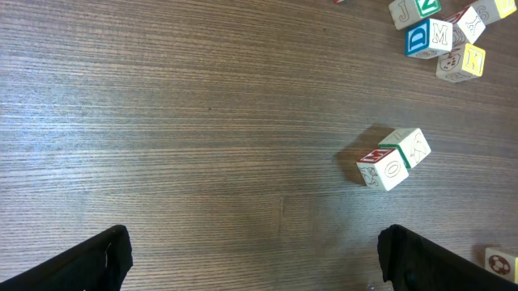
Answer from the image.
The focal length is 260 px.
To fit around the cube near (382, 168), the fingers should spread 1.5in.
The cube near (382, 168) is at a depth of 9.5in.
